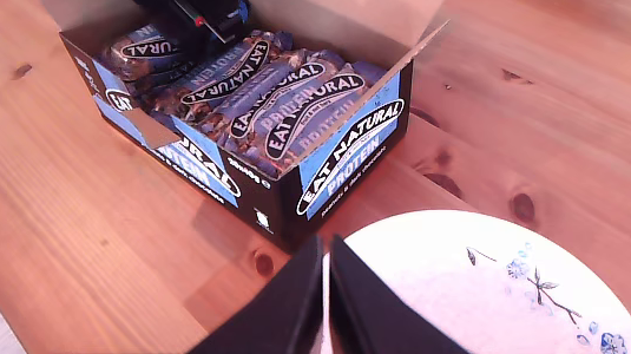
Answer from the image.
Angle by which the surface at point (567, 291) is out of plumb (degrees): 37
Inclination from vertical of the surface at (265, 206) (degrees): 1
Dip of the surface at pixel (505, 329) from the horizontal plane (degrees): 4
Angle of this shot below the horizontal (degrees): 52
